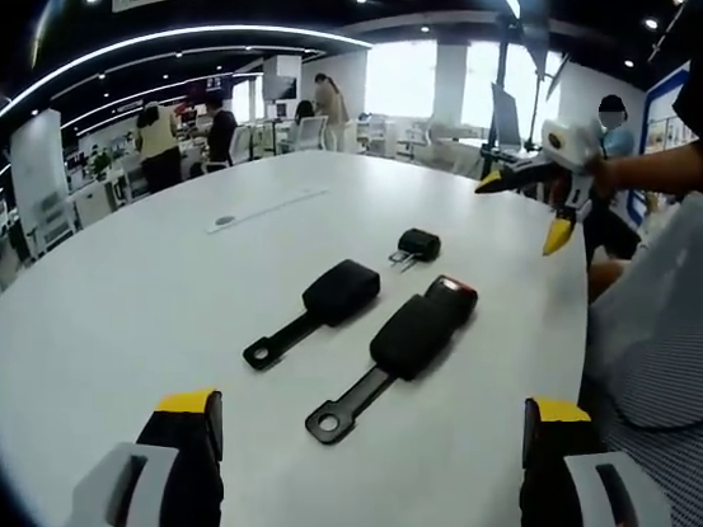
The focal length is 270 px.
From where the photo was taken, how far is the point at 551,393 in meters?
0.17

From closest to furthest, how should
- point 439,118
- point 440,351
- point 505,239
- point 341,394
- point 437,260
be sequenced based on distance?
point 341,394 < point 440,351 < point 437,260 < point 505,239 < point 439,118

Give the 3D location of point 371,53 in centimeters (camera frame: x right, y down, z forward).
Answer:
(30.4, -399.2, 395.3)

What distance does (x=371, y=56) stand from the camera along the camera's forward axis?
3979 mm

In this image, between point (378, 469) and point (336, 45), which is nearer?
point (378, 469)

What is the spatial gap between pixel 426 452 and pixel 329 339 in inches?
5.14

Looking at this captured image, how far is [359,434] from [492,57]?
475.9 centimetres

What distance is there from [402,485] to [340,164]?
2.785ft

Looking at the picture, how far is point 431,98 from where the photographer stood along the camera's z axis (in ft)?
12.21

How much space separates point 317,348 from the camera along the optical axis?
0.23 m

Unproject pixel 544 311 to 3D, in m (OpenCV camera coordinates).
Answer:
(0.230, 0.057, 0.257)

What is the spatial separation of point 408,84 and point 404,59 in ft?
1.74

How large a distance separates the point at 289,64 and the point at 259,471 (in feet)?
20.63

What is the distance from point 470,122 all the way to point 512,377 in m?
4.37

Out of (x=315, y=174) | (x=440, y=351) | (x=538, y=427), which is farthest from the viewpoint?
(x=315, y=174)

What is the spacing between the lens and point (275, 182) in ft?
2.21

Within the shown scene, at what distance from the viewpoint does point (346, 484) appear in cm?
13.0

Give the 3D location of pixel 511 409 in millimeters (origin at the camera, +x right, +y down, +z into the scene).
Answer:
(128, 118, 165)

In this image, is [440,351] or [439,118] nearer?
[440,351]

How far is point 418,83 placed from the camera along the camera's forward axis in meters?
3.73

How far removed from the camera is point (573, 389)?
0.540 ft

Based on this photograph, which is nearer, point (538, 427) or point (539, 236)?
point (538, 427)

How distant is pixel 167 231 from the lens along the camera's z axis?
438 millimetres
